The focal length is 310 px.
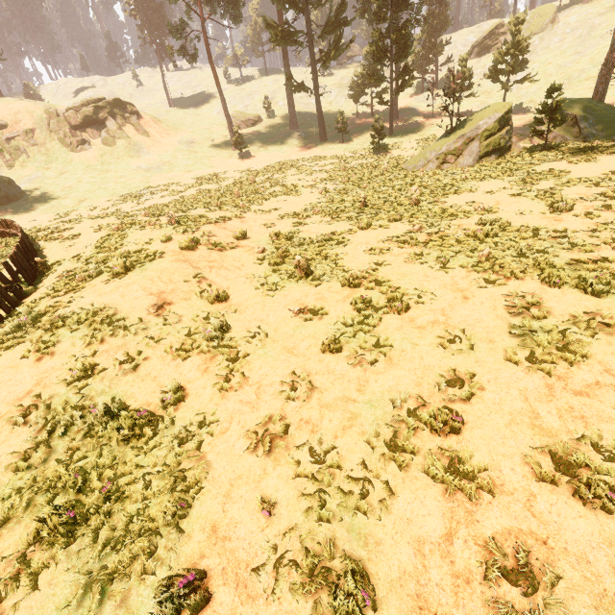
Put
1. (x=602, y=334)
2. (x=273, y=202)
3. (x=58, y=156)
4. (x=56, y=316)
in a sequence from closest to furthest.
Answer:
1. (x=602, y=334)
2. (x=56, y=316)
3. (x=273, y=202)
4. (x=58, y=156)

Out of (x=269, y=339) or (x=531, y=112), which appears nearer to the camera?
(x=269, y=339)

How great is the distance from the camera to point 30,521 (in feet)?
16.2

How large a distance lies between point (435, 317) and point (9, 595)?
865 cm

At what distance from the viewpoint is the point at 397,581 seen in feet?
12.0

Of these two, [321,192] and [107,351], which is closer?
[107,351]

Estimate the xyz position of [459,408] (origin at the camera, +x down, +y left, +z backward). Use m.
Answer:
(1.75, -2.64, -5.32)

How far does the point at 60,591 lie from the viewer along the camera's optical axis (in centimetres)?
410

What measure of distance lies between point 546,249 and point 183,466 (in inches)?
431

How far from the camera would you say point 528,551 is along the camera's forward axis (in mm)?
3598

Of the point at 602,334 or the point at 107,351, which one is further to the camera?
the point at 107,351

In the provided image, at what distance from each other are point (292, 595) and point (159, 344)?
627 centimetres

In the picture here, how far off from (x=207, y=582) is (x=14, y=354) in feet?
25.2

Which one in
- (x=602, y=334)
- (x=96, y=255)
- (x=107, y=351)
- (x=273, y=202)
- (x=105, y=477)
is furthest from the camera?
(x=273, y=202)

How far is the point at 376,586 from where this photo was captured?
11.9 ft

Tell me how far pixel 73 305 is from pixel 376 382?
362 inches

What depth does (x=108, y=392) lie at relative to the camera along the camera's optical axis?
692cm

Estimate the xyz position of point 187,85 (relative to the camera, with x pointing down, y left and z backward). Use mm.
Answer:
(-57558, 30955, -79562)

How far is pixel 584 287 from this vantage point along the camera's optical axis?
23.3ft

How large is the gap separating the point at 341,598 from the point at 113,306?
28.9 feet

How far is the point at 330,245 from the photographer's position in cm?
1276

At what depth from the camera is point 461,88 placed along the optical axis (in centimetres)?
3581

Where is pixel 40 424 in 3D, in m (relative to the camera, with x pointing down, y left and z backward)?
(2.38, 5.44, -6.28)
